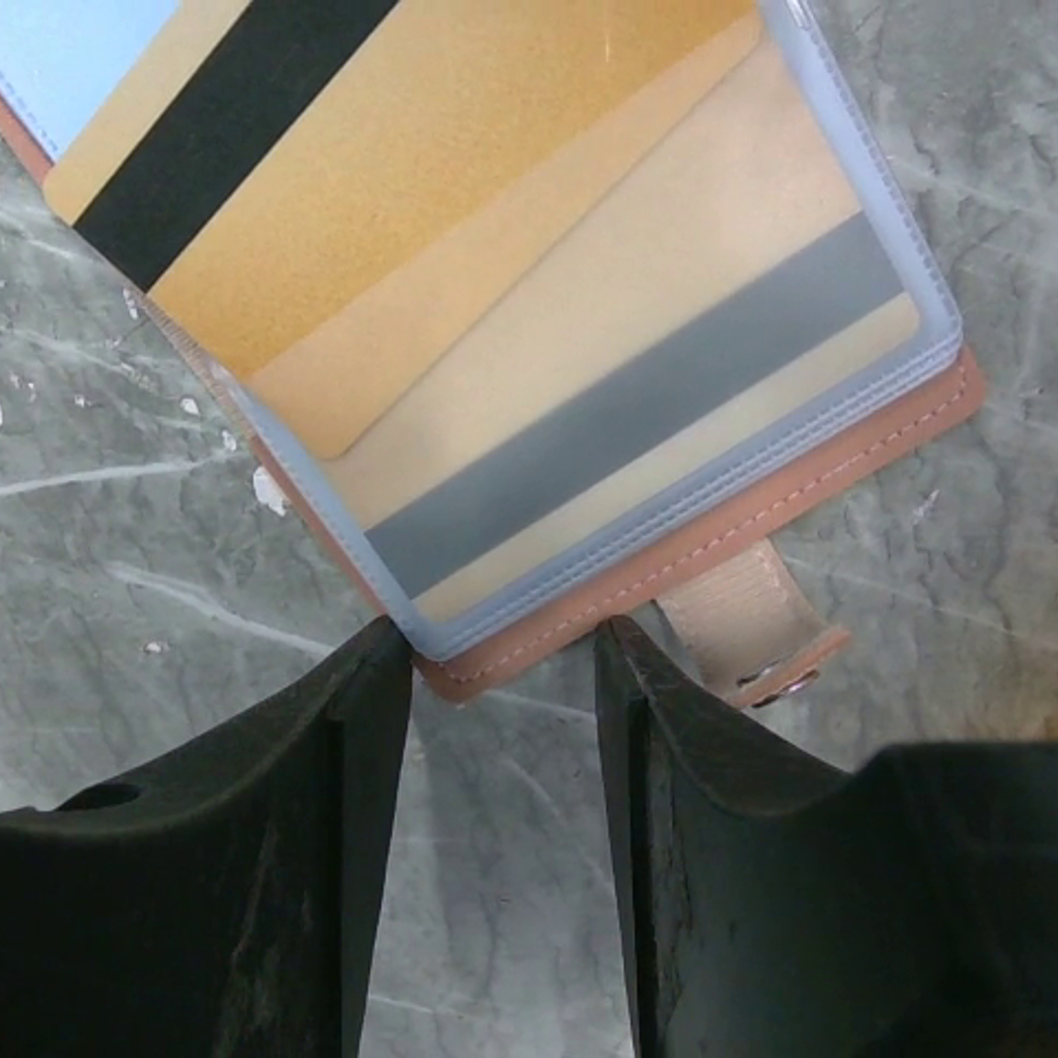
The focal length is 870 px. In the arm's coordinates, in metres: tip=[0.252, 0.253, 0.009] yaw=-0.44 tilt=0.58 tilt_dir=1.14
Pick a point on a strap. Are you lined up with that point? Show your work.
Strap: at (754, 638)
Spot straight below the gripper: (516, 620)
Offset right in the picture ≈ 0.042 m
Offset up in the picture ≈ -0.005 m
Picture right, in the arm's axes = (cos(yaw), sin(yaw)) = (cos(-0.44), sin(-0.44)) = (0.905, -0.426)
Picture up, in the arm's axes = (-sin(yaw), cos(yaw)) = (0.426, 0.905)
Move = offset right * picture right + offset up * picture up = 0.042 * (0.905, -0.426) + (-0.005) * (0.426, 0.905) = (0.036, -0.022) m
New position = tip + move = (0.252, 0.253) + (0.036, -0.022) = (0.288, 0.231) m
Length of the move = sqrt(0.036^2 + (-0.022)^2) = 0.042 m
Lined up (within 0.02 m)? 0.042 >= 0.02, so no
